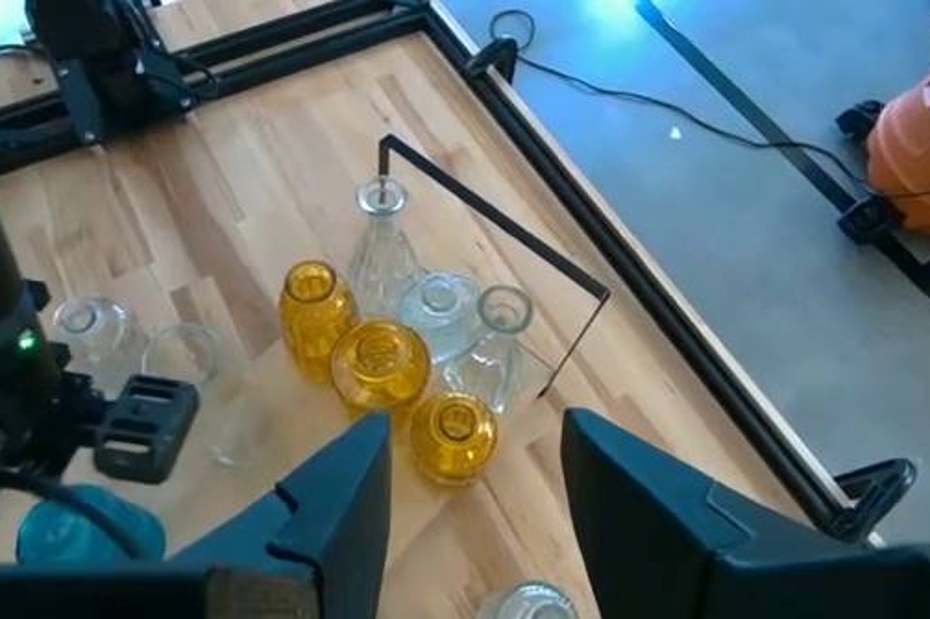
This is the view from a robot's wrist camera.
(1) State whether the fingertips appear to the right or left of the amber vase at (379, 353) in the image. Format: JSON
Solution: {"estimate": "right"}
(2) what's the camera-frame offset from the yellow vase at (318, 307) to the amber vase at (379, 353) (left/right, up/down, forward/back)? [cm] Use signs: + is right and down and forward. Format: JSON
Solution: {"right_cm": 4.3, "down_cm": 3.2, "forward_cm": -0.6}
